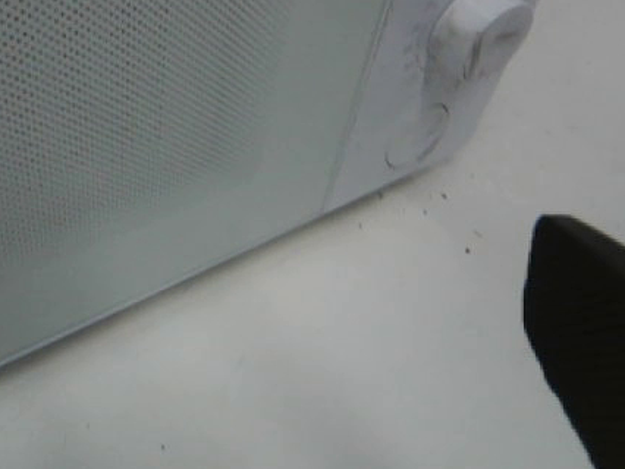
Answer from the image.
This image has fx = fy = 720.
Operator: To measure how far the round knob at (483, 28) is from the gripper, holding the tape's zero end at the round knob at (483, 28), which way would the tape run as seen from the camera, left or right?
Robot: Left.
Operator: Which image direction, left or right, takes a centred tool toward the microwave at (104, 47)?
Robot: Left.
